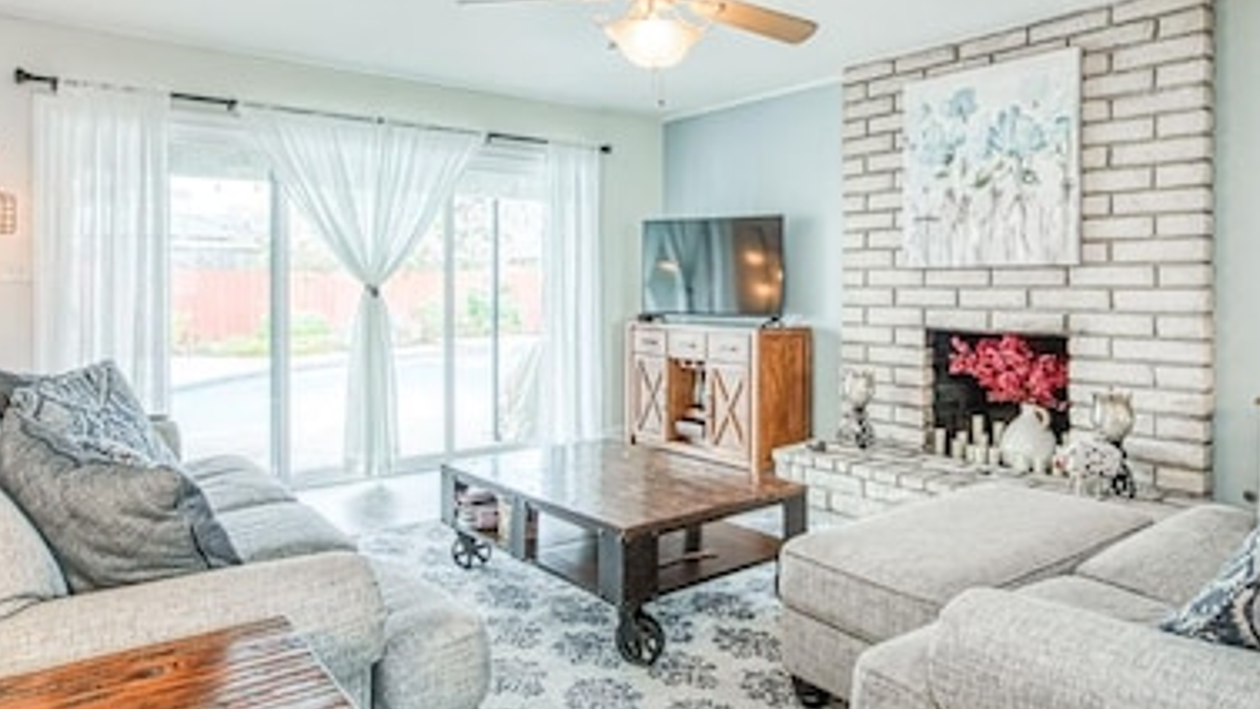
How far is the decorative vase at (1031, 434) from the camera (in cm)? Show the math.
Endpoints: (1028, 402), (1028, 474)
Actual span ≈ 32.5 cm
Span in pixels = 474 − 402 = 72 px
Focal length ≈ 910 px
Distance from the camera = focal length × actual span ÷ span in pixels = 910 × 32.5 ÷ 72 = 410.8 cm
